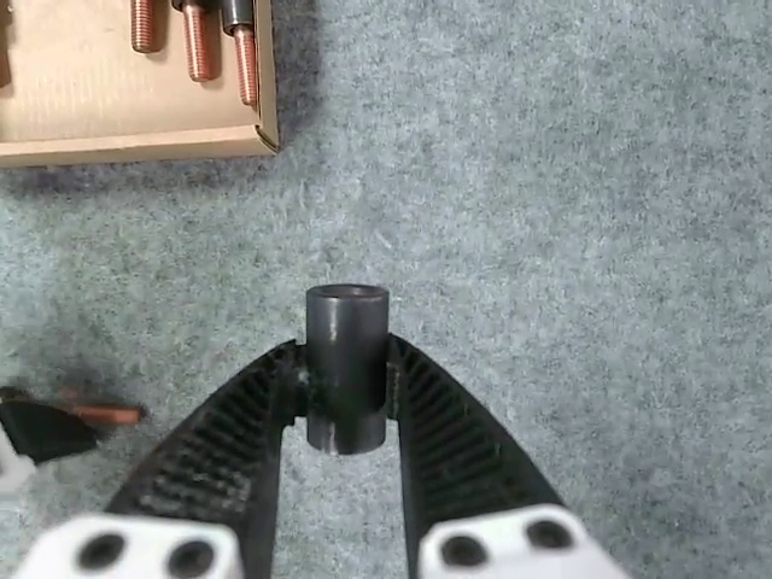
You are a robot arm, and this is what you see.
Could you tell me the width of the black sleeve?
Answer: 1.8 cm
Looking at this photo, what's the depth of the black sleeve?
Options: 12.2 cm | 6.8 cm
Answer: 12.2 cm
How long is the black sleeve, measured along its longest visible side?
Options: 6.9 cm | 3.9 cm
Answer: 3.9 cm
